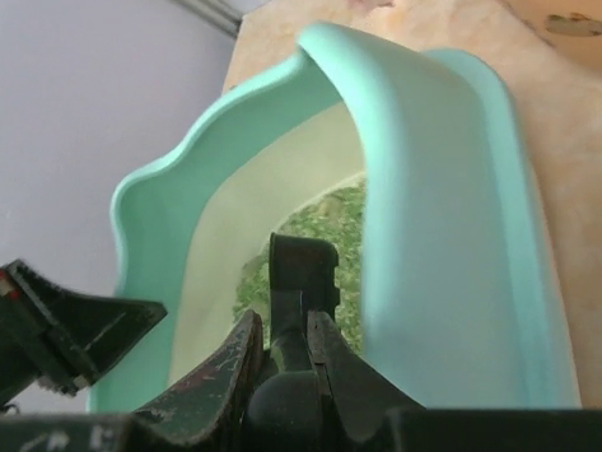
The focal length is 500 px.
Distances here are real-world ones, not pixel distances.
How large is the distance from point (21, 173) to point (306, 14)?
410mm

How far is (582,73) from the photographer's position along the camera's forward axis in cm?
32.0

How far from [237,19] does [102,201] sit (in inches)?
14.09

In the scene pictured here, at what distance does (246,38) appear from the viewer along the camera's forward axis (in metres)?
0.734

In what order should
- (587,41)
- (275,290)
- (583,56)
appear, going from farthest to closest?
1. (583,56)
2. (587,41)
3. (275,290)

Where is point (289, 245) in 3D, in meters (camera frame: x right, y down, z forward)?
(-0.004, 0.007, 0.191)

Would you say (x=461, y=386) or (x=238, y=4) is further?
(x=238, y=4)

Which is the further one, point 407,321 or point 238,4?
point 238,4

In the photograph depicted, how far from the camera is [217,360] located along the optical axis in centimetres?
10.1

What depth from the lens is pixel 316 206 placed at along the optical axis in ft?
1.479

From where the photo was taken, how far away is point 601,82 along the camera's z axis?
0.308m

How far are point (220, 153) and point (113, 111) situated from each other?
1.273 feet

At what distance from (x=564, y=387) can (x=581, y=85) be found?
0.211m

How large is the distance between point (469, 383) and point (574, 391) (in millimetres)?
46

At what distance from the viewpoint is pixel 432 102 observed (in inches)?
8.91

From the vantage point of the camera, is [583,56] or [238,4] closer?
[583,56]

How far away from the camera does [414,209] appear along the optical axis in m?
0.193

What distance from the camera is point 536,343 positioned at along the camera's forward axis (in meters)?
0.199

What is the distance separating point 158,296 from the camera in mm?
420

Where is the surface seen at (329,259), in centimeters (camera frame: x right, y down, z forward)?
(1.1, 1.3, 19.5)

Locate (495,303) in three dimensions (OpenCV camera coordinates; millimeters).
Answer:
(81, 32, 206)

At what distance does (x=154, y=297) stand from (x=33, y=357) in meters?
0.114

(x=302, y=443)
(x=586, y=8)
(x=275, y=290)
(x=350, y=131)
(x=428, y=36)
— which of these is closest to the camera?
(x=302, y=443)
